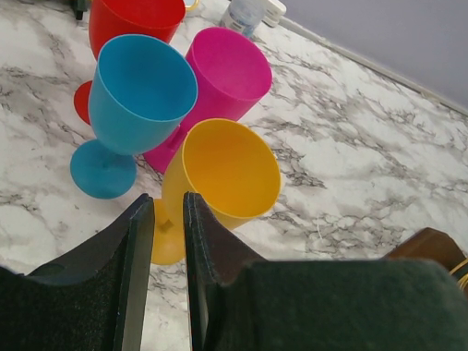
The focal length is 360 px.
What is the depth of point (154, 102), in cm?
33.8
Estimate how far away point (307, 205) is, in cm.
50.3
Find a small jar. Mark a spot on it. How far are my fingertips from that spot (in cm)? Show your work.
Where the fingertips would meet: at (168, 200), depth: about 14.9 cm
Small jar: at (245, 12), depth: about 57.5 cm
Forward = object depth - fingertip depth = 57.5 - 14.9 = 42.6 cm
Right of the fingertips: about 10.1 cm
Down from the fingertips: about -24.6 cm
Distance = sqrt(forward^2 + right^2 + down^2) = sqrt(42.6^2 + 10.1^2 + (-24.6)^2) = 50.2 cm
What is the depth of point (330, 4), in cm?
68.5
